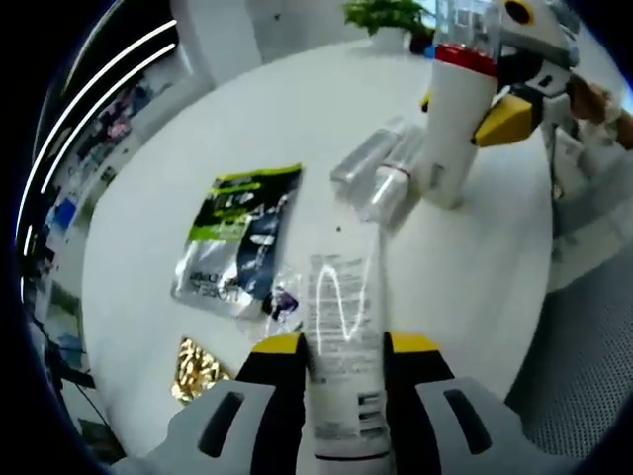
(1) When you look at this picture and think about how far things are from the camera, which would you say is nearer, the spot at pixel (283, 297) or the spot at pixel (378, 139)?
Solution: the spot at pixel (283, 297)
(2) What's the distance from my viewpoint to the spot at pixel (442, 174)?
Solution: 13.5 centimeters
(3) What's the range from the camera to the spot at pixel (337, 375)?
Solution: 9.3 centimeters
